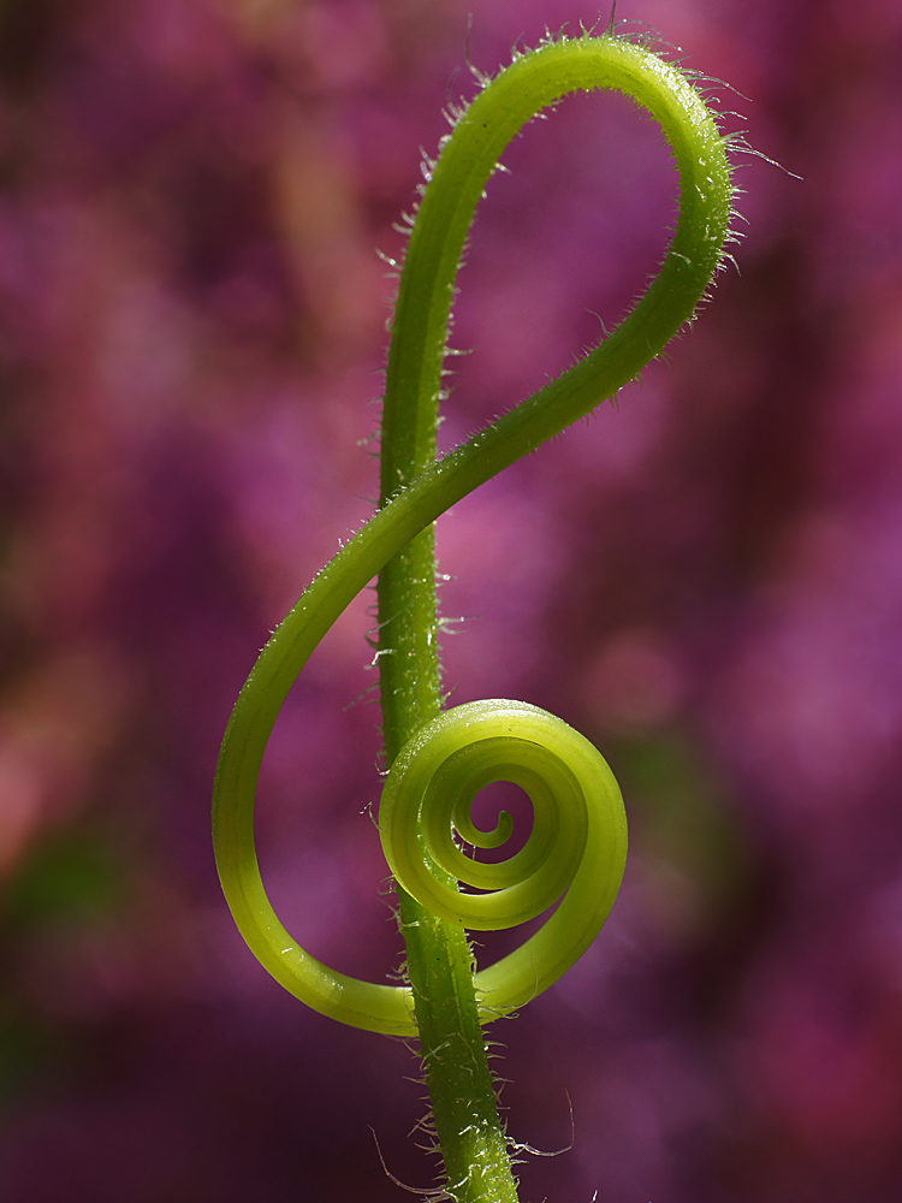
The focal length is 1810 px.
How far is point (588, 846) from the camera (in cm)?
7.3
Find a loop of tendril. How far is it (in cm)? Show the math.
Pixel: (429, 504)
Endpoints: (379, 1031), (603, 42)
Apparent size = sqrt((603 - 379)^2 + (1031 - 42)^2) = 1014 px
Physical size: about 4.1 cm
Depth = focal length * physical size / apparent size = 1810 * 4.1 / 1014 = 7.3 cm
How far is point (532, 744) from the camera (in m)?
0.073
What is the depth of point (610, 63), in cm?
7.2
